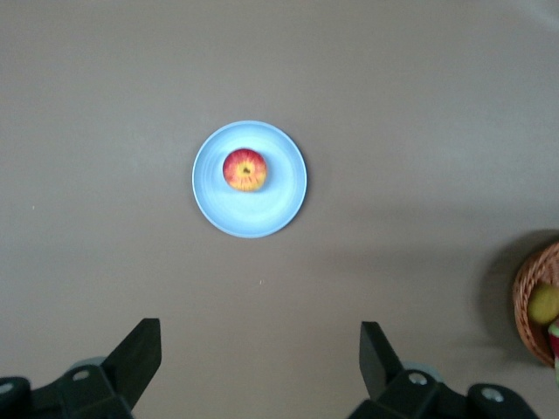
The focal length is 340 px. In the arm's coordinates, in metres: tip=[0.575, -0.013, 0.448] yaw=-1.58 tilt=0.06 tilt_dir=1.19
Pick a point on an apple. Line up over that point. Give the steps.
Apple: pixel (245, 170)
Spot straight below the gripper: (290, 230)
Gap right in the picture: about -0.067 m
Gap up in the picture: about 0.106 m
Picture right, in the arm's axes = (cos(yaw), sin(yaw)) = (cos(-1.58), sin(-1.58)) = (-0.009, -1.000)
Picture up, in the arm's axes = (-sin(yaw), cos(yaw)) = (1.000, -0.009)
Move = gap right * picture right + gap up * picture up = -0.067 * (-0.009, -1.000) + 0.106 * (1.000, -0.009) = (0.107, 0.066) m
Target = tip + move = (0.575, -0.013) + (0.107, 0.066) = (0.682, 0.053) m
Distance to move = sqrt(0.107^2 + 0.066^2) = 0.126 m
Lined up before moving (within 0.02 m)? 0.126 >= 0.02, so no
